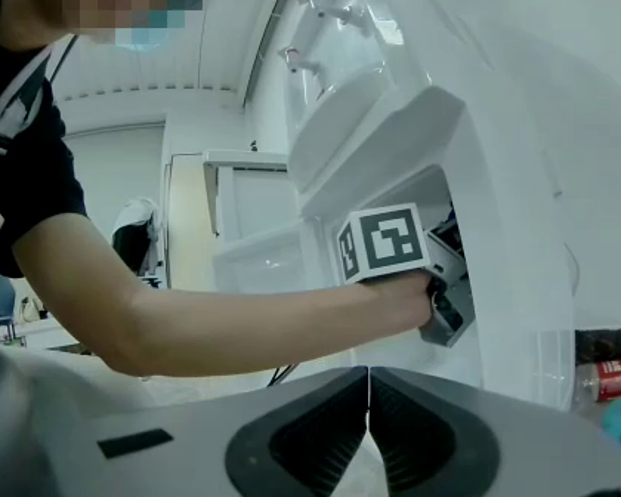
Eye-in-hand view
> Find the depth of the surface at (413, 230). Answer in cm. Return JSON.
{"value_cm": 18.3}
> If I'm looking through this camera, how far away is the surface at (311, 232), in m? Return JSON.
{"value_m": 0.376}
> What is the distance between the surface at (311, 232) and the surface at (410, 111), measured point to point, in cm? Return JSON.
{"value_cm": 26.0}
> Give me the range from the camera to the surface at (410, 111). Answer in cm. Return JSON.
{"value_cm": 13.6}
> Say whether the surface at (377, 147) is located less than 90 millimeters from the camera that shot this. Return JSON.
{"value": false}
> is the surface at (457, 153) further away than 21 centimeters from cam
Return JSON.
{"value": false}
